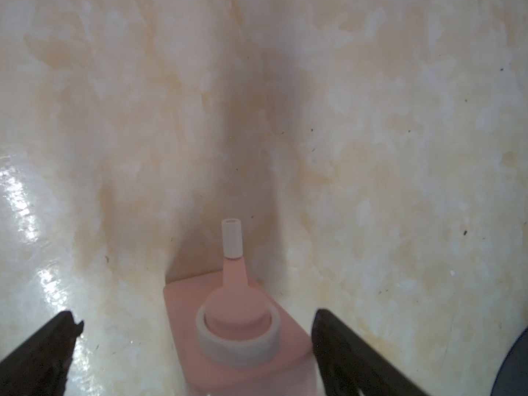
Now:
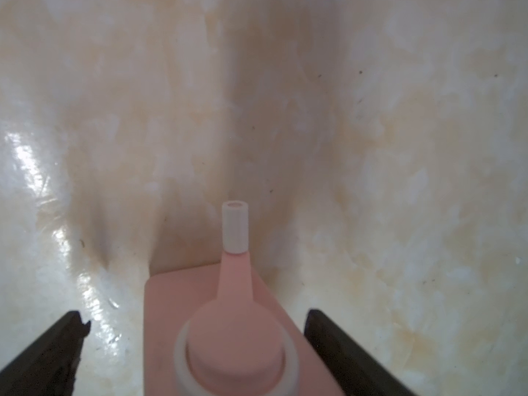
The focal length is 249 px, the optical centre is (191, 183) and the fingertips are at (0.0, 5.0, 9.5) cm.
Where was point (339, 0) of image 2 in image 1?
[293, 82]
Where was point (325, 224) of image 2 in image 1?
[295, 243]
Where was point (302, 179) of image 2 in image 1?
[275, 207]
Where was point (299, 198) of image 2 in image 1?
[274, 222]
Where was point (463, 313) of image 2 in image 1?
[416, 319]
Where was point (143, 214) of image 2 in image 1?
[156, 236]
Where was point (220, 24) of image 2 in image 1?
[212, 99]
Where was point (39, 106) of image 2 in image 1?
[82, 155]
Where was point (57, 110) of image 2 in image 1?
[95, 158]
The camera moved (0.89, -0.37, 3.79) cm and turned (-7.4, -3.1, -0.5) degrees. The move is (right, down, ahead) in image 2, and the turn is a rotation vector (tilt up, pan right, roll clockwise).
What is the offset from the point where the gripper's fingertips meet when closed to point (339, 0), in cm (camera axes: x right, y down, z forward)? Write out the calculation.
Same point in image 1: (293, 82)
Lens distortion: small
With the camera's turn undone = (293, 82) rotated by (7.4, 3.1, 0.5) degrees = (318, 40)
Disparity in y = 40 - 0 = 40 px
Pixels from centre = 40 - 183 = -143 px
Depth = (focal length * move down - pixels from centre * move ahead) / disparity = (249 * (-0.37) - (-143) * 3.79) / 40 = (-92.13 - (-541.97)) / 40 = 449.84 / 40 = 11.2 cm
Right of the camera: about 6.7 cm
Down from the camera: about -7.7 cm
From the fingertips = (right, down, depth) - fingertips = (6.7, -7.7, 11.2) - (0.0, 5.0, 9.5) = (6.7, -12.7, 1.7) cm
Between the fingers? no
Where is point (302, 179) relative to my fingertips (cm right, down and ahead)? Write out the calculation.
Same point in image 1: (275, 207)
Lens distortion: small
With the camera's turn undone = (275, 207) rotated by (7.4, 3.1, 0.5) degrees = (290, 176)
Disparity in x = 290 - 302 = -12 px
Pixels from centre = 290 - 191 = 99 px
Depth = (focal length * move right - pixels from centre * move ahead) / disparity = (249 * 0.89 - 99 * 3.79) / (-12) = (221.61 - 375.21) / (-12) = -153.6 / (-12) = 12.8 cm
Right of the camera = (x - centre x) * depth / focal length = (302 - 191) * 12.8 / 249 = 5.7 cm
Down from the camera = (y - centre y) * depth / focal length = (179 - 183) * 12.8 / 249 = -0.2 cm
From the fingertips = (right, down, depth) - fingertips = (5.7, -0.2, 12.8) - (0.0, 5.0, 9.5) = (5.7, -5.2, 3.3) cm
Between the fingers? no
